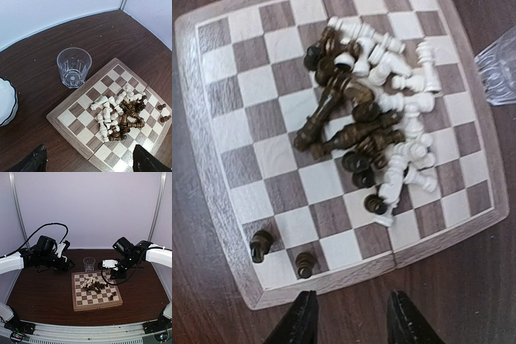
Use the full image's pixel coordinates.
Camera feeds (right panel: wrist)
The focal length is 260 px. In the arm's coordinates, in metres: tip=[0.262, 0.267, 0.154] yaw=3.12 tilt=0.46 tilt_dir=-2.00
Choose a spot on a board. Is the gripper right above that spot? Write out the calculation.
Board: pixel (258, 86)
Spot straight below the gripper: (324, 233)
Error right in the picture ≈ -0.055 m
Error up in the picture ≈ 0.123 m
Picture right, in the arm's axes = (cos(yaw), sin(yaw)) = (cos(3.12), sin(3.12)) = (-1.000, 0.022)
Picture up, in the arm's axes = (-sin(yaw), cos(yaw)) = (-0.022, -1.000)
Move = error right × picture right + error up × picture up = -0.055 × (-1.000, 0.022) + 0.123 × (-0.022, -1.000) = (0.052, -0.124) m
Target = tip + move = (0.262, 0.267) + (0.052, -0.124) = (0.314, 0.143) m
Length of the move = √(0.052² + (-0.124)²) = 0.134 m
Lined up (within 0.02 m)? 0.134 ≥ 0.02, so no
